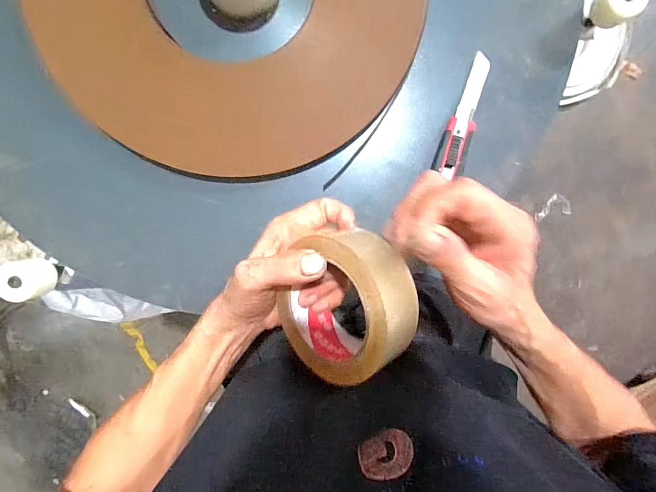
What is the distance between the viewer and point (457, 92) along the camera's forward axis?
0.390 m

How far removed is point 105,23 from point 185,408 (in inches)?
15.16

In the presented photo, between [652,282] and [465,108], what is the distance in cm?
168.9

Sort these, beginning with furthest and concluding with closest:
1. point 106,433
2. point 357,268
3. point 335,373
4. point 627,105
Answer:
point 627,105 → point 106,433 → point 335,373 → point 357,268

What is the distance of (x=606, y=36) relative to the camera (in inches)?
45.88

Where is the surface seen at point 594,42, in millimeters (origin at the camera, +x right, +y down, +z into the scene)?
(930, -709, 1185)

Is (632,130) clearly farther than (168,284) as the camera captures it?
Yes

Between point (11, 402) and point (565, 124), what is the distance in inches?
95.77

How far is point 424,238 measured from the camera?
8.21 inches

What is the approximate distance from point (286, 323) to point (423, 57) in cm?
32.7

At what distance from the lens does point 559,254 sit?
136.6cm

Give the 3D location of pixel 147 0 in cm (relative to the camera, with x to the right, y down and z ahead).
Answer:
(-18.3, -25.2, 37.8)

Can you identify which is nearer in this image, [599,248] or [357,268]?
[357,268]

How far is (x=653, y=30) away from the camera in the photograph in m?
1.341

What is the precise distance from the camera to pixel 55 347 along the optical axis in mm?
1428

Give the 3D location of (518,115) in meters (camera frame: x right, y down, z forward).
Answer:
(0.216, -0.148, 0.391)

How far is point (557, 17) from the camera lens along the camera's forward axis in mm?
376

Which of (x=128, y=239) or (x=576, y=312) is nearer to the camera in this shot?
(x=128, y=239)

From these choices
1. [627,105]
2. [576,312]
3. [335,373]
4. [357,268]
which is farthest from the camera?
[576,312]

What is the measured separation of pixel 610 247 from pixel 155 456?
1704 millimetres

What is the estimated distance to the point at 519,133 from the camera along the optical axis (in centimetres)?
39.5

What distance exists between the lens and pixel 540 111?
39.0 cm

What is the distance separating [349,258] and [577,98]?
153.4 centimetres
